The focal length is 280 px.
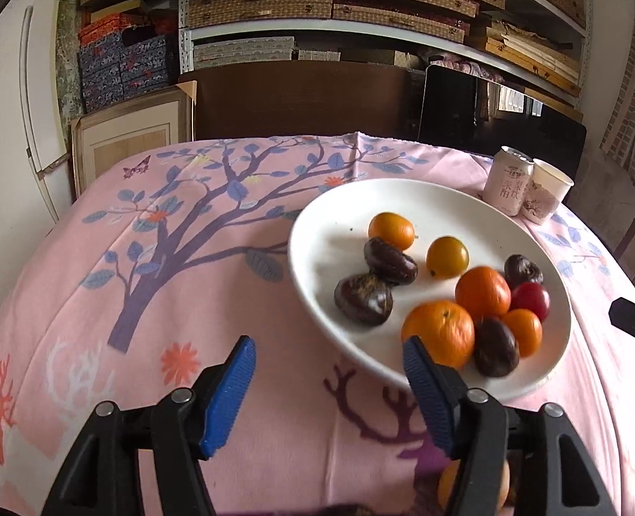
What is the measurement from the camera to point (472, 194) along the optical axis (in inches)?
14.45

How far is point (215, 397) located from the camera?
0.242ft

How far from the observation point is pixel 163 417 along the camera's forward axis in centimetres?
6.0

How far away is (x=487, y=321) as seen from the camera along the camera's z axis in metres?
0.14

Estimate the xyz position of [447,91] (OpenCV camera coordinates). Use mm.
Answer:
(468, -621, 819)

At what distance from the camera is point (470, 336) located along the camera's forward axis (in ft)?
0.46

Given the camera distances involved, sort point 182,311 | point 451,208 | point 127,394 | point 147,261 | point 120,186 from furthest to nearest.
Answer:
point 120,186 > point 451,208 > point 147,261 > point 182,311 > point 127,394

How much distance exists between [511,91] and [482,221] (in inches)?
39.40

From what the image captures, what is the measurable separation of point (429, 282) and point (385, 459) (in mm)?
148

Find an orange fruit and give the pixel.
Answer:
[451,483]

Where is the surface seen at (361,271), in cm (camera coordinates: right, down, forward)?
(3.7, 1.1, 23.1)

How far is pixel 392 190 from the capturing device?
0.30 metres

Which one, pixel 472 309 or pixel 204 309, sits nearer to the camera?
pixel 472 309

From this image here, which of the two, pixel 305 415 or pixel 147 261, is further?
pixel 147 261

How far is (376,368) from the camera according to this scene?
0.13 m

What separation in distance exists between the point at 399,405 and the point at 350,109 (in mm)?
1033

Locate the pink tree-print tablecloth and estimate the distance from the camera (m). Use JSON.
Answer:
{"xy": [186, 263], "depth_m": 0.235}

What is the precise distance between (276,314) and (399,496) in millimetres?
149

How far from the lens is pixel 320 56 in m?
0.87
